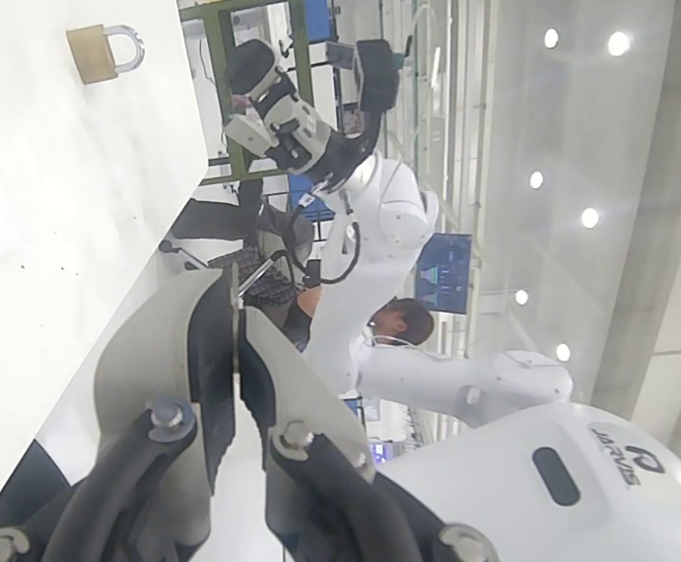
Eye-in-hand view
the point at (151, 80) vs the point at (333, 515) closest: the point at (333, 515)
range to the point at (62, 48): 374 millimetres
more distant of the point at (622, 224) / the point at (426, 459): the point at (622, 224)
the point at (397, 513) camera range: 78 millimetres
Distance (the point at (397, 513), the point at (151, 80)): 634 millimetres
